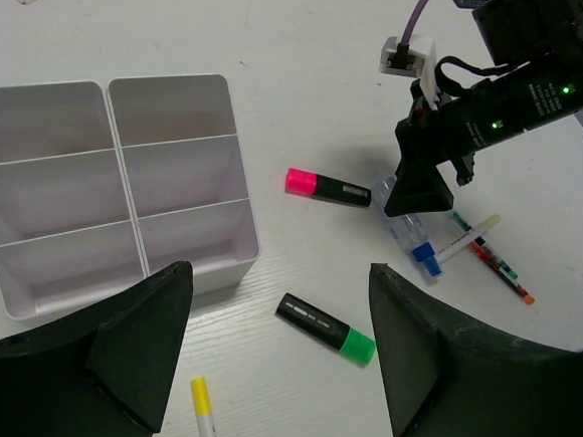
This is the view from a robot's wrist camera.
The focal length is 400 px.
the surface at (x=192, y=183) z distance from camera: 38 centimeters
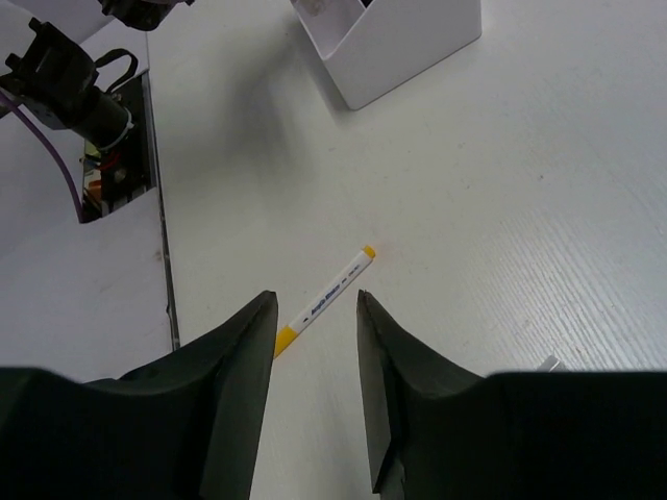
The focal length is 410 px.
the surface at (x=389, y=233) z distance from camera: 34 centimeters
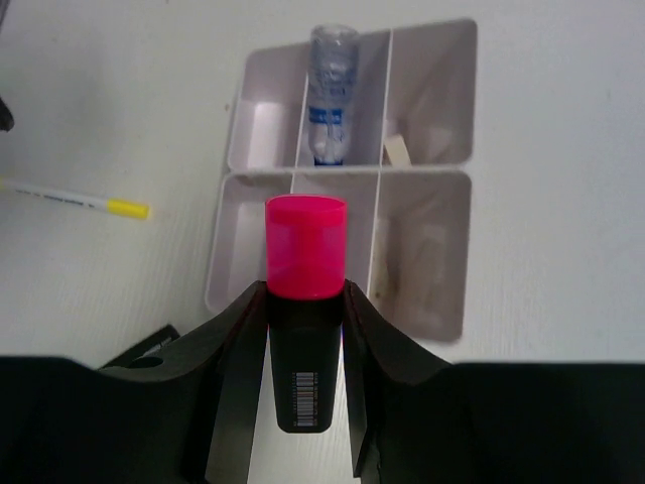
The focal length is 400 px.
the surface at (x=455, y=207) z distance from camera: 23 centimeters
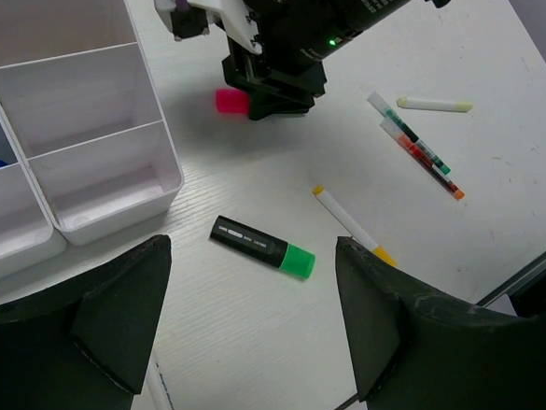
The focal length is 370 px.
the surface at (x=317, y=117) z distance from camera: 43 centimeters
